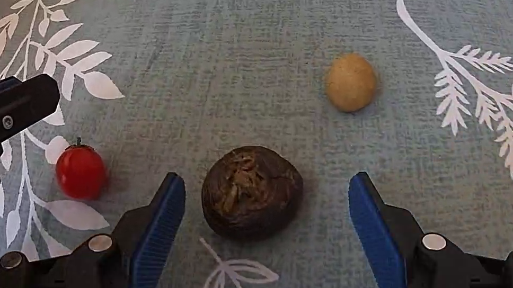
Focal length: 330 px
The true width of the dark round fruit at column 251, row 188 is 3.8 centimetres.
From the viewpoint of this photo, the dark round fruit at column 251, row 188 is 11.9 centimetres away.
The Euclidean distance from the dark round fruit at column 251, row 188 to the red tomato at column 80, row 169 measures 8.2 centimetres.
